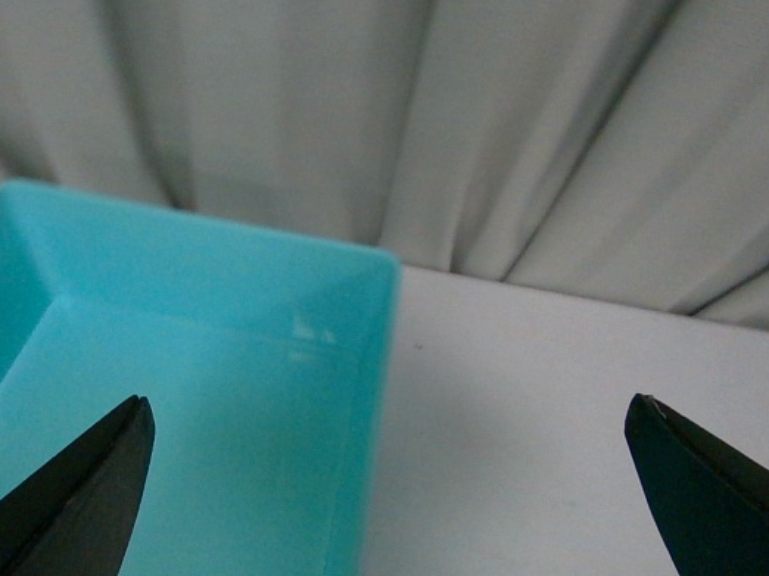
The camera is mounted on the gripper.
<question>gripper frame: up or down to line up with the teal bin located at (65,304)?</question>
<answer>down</answer>
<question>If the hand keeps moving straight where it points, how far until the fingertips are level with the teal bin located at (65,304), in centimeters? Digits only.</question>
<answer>26.6</answer>
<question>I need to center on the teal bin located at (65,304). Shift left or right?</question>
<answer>left</answer>
